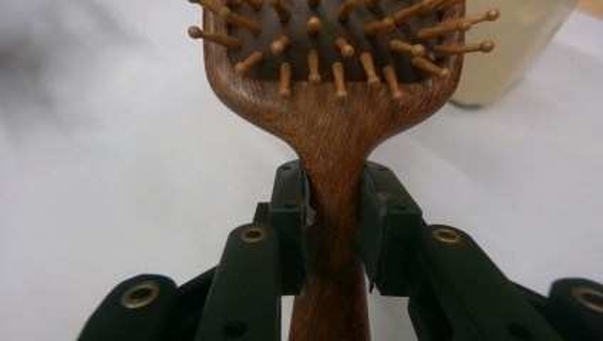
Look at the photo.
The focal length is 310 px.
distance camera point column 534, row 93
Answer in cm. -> ~23.7 cm
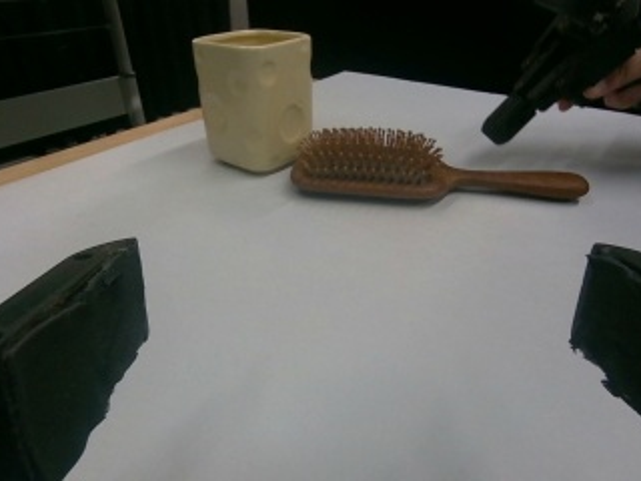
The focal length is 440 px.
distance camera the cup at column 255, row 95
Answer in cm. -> ~35.2 cm
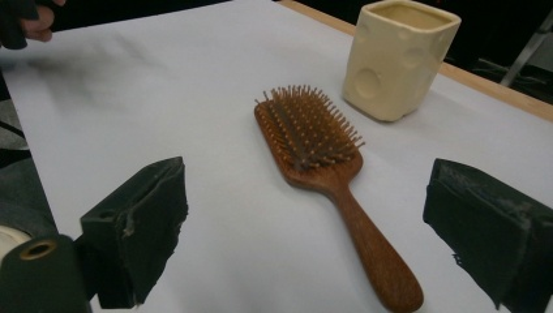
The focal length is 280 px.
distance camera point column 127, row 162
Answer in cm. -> ~26.8 cm
